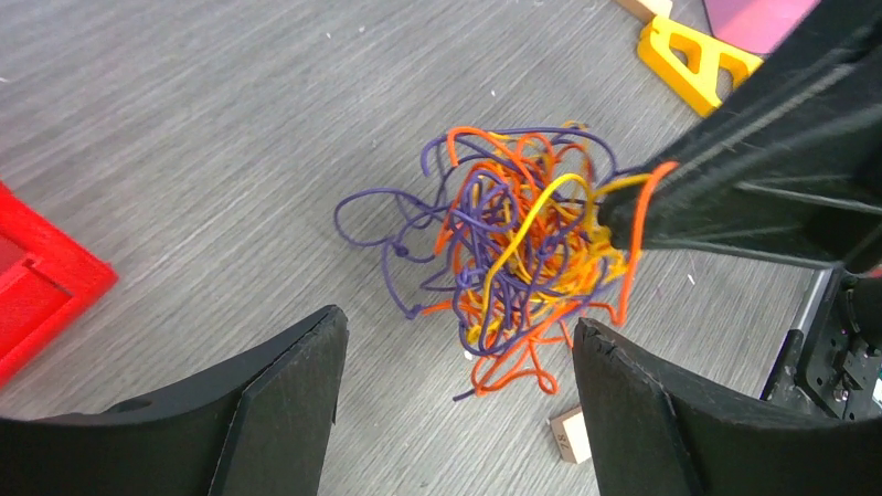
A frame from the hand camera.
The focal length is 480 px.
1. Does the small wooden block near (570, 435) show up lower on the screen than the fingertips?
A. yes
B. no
A
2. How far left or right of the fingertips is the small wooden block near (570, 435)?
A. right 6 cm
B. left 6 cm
A
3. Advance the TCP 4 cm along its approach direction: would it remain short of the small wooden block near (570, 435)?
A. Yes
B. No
B
